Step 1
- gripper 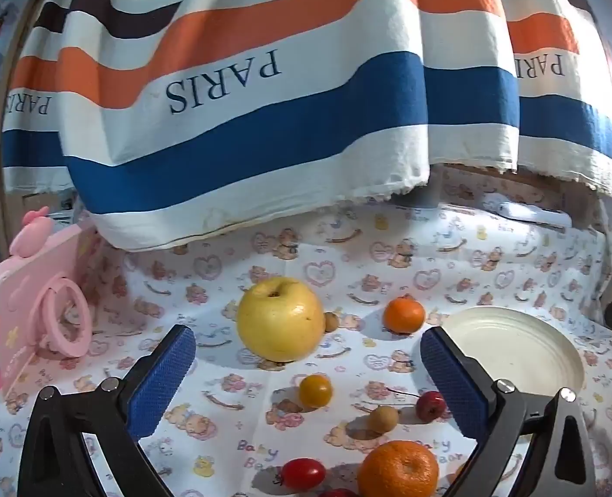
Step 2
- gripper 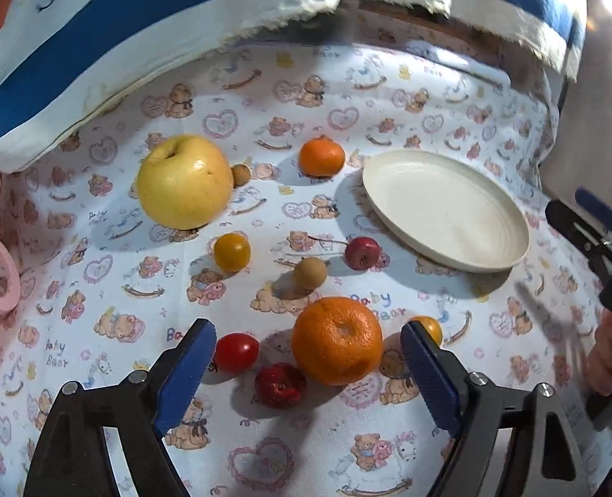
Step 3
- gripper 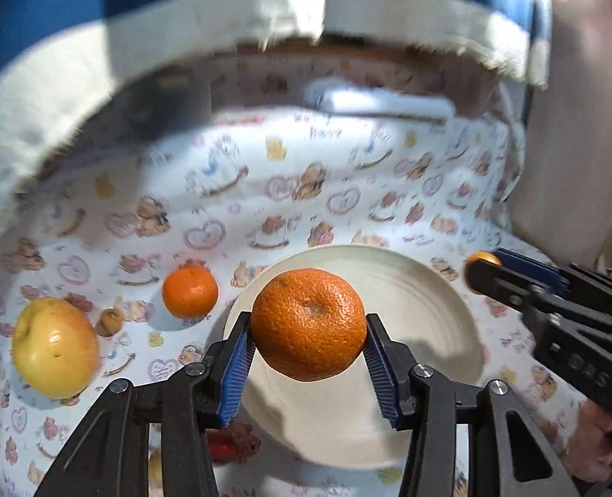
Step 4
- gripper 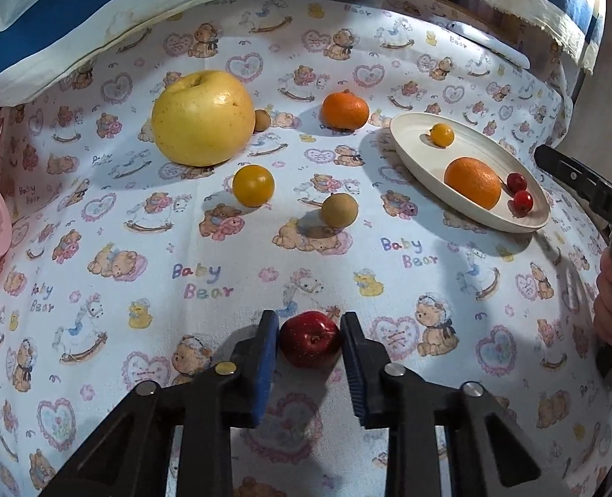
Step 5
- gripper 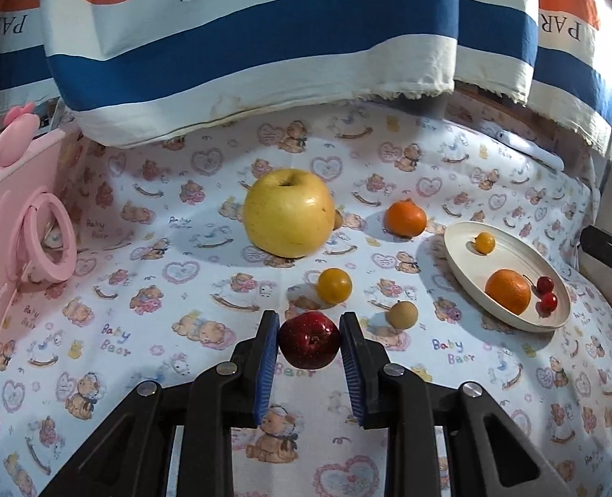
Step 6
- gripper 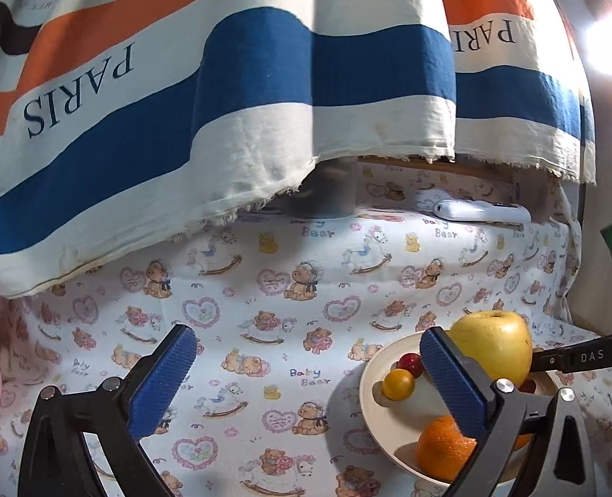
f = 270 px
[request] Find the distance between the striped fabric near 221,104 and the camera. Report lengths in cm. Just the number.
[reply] 11.1
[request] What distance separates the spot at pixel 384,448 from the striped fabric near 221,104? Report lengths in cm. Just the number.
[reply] 21.7
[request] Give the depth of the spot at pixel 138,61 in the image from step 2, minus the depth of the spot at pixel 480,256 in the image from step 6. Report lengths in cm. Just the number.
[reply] -12.0
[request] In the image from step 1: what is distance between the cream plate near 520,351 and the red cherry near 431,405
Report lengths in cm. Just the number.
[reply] 16.9
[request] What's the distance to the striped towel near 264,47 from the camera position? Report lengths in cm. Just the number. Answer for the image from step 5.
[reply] 17.5
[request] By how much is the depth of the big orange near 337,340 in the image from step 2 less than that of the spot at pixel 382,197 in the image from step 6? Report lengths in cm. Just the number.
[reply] 20.8
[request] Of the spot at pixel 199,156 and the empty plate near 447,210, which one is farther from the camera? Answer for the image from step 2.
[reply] empty plate near 447,210
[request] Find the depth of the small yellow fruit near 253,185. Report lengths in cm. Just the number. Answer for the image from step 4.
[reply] 16.5
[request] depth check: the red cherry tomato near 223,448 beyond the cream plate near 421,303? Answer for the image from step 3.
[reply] No
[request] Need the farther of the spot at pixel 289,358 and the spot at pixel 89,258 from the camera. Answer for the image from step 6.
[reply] spot at pixel 289,358
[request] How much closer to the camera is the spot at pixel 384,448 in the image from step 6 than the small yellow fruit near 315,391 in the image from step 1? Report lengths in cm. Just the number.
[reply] 6.0
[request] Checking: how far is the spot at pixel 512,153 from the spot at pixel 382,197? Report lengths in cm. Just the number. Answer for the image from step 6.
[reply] 17.8
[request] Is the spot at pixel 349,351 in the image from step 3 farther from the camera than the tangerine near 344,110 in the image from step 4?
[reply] No
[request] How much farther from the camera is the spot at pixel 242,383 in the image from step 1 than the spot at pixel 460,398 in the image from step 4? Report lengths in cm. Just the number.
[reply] 15.5
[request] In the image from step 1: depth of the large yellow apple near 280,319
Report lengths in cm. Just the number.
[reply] 22.2
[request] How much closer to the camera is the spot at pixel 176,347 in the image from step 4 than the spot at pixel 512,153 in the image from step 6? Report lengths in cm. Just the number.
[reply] 9.5
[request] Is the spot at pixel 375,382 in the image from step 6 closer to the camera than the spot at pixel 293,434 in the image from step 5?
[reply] No
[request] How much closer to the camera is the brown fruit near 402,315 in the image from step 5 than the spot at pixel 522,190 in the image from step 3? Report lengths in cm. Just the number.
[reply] 13.7
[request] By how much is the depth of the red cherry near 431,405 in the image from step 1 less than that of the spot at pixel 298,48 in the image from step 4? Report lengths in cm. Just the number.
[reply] 3.8
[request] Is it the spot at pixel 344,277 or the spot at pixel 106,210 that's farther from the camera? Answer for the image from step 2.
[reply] spot at pixel 106,210
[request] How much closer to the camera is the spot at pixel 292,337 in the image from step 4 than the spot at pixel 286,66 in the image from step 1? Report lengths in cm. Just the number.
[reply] 10.2
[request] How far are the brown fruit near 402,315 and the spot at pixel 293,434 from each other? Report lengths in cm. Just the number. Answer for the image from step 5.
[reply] 11.5
